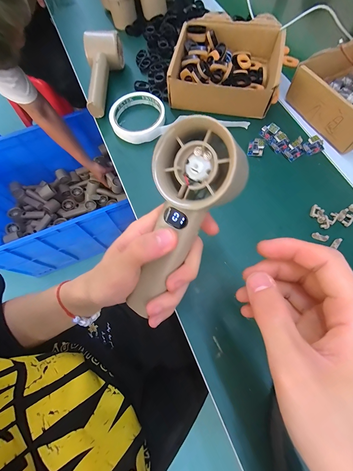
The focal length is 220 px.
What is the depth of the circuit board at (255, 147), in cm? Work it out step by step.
Endpoints: (256, 138), (256, 157)
Actual size ~ 3.0 cm
Size in the image = 157 - 138 = 19 px
Depth = focal length * actual size / size in the image = 220 * 3.0 / 19 = 34.7 cm
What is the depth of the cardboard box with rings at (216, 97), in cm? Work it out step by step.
Endpoints: (169, 65), (282, 65)
Actual size ~ 18.8 cm
Size in the image = 282 - 169 = 113 px
Depth = focal length * actual size / size in the image = 220 * 18.8 / 113 = 36.6 cm
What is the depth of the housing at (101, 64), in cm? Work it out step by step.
Endpoints: (97, 31), (102, 117)
Actual size ~ 15.1 cm
Size in the image = sqrt((102 - 97)**2 + (117 - 31)**2) = 86 px
Depth = focal length * actual size / size in the image = 220 * 15.1 / 86 = 38.6 cm
